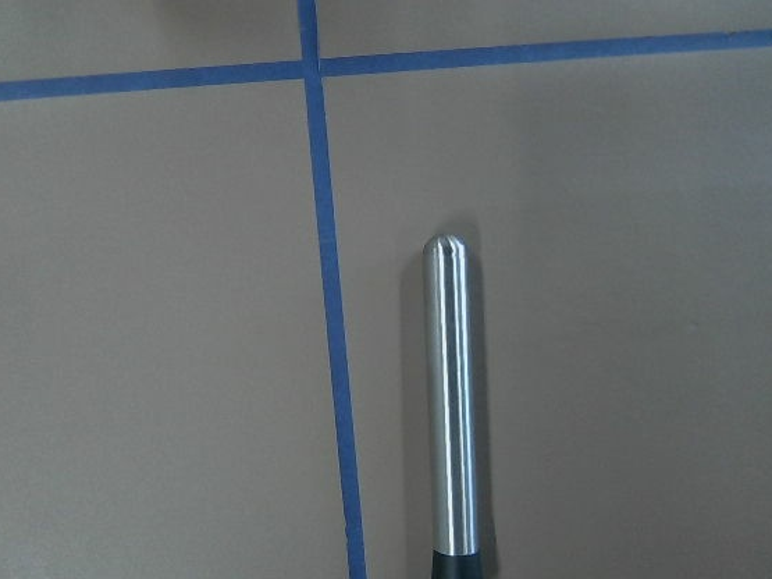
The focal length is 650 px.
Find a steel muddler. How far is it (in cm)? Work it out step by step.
Location: (456, 418)
Endpoints: (430, 428), (474, 427)
Size in pixels = √((474 - 430)² + (428 - 427)²) = 44 px
Real size ≈ 2.5 cm
Depth = focal length × real size / size in pixels = 650 × 2.5 / 44 = 36.9 cm
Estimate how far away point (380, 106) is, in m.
0.35
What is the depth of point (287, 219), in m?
0.35
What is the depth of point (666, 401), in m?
0.38
